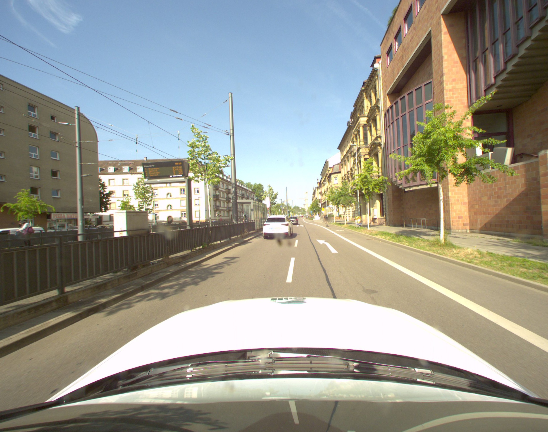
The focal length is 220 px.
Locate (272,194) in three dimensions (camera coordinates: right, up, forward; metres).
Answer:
(-0.06, 2.97, 31.33)

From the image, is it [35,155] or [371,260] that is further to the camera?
[35,155]

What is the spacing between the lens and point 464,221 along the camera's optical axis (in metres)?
12.2

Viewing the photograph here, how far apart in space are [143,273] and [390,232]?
47.1 feet

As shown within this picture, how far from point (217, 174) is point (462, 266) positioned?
10.4 metres

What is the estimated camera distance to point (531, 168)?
861 cm

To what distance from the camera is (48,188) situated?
1268 inches

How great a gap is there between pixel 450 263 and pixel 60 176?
4615 centimetres

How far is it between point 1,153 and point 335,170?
6076cm

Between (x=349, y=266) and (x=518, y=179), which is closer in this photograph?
(x=349, y=266)

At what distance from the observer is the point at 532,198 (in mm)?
8624

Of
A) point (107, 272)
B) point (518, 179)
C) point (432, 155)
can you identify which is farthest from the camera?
point (518, 179)

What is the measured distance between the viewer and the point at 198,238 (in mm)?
8750

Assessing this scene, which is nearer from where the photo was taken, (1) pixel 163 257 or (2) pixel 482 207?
(1) pixel 163 257

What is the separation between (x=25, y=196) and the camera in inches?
977

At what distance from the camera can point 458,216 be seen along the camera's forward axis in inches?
482

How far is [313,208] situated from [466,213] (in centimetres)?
6414

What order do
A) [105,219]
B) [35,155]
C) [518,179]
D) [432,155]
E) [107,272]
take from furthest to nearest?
[105,219]
[35,155]
[518,179]
[432,155]
[107,272]

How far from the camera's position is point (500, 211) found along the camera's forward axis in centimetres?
1018

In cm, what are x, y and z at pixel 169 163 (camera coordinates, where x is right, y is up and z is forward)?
(-385, 194, 834)

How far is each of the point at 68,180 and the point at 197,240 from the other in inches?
1531

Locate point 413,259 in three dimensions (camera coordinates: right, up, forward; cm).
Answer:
(467, -143, 710)

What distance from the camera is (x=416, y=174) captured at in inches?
410
